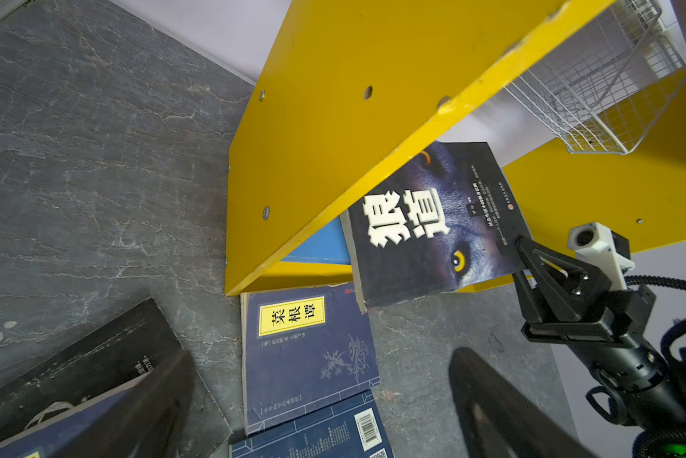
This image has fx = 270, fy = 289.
If this photo were mirrored horizontally, which would appear on the right, the black book at <132, 343> or the navy book at <342, 430>?
the black book

If the black book at <132, 343> had to be moved to sit on the centre marker, should it go right or left?
right

